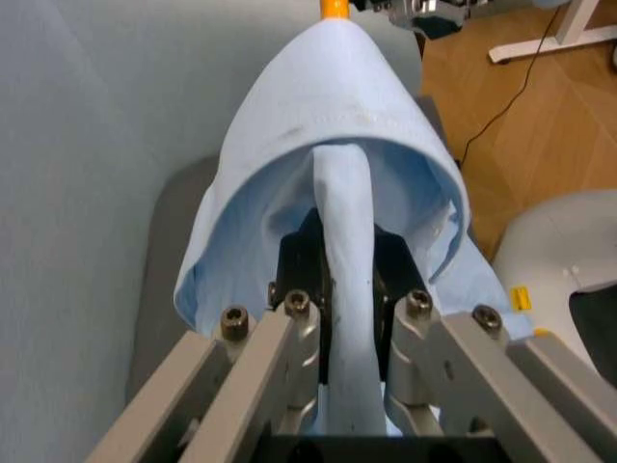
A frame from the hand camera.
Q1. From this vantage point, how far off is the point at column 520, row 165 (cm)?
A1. 111.5 centimeters

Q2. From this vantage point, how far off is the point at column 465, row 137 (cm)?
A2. 119.9 centimeters

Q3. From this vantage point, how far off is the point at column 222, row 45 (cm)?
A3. 54.5 centimeters

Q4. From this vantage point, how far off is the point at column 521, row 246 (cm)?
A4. 71.5 centimeters

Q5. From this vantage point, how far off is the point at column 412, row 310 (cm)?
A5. 9.0 centimeters

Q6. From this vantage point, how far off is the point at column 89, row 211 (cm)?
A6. 49.7 centimeters

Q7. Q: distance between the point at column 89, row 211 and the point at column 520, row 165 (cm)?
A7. 127.7 centimeters

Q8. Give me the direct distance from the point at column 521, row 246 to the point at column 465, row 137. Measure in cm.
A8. 58.0 centimeters

